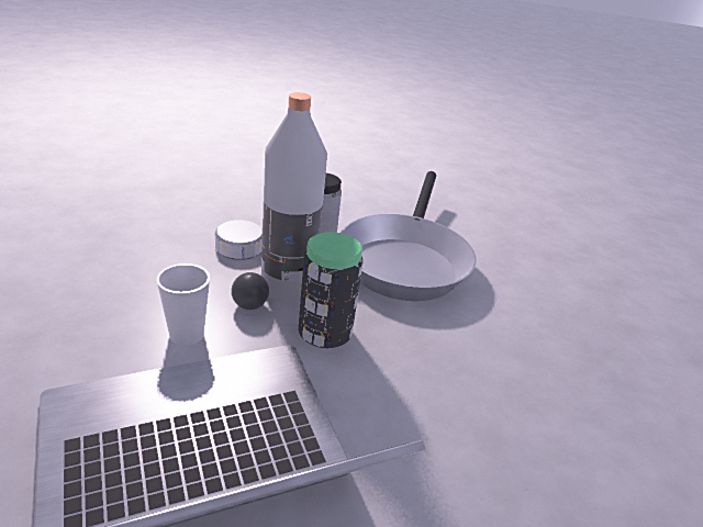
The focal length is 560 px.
Which sits in front relative to the camera, the jar at (330, 289) or the can at (238, 239)? jar
Give me the depth of the pan at (411, 253). Give it in metres. Leave out the unit. 1.033
Guess how far the bottle at (291, 198) is from the lens. Give it in metres. Leave out the unit. 0.775
How far off is the point at (241, 266) from whoever took this picture, in metres? Leave out the unit. 0.941
Distance of the pan at (411, 253) relative to the jar at (330, 289), in metres? Leave out the unit. 0.338
What's the extra depth of the point at (397, 216) beyond the point at (315, 422), in metres? Leave out the unit. 0.402
How far from the camera would you say the point at (170, 494) is, in metres? Leave out the unit. 0.563
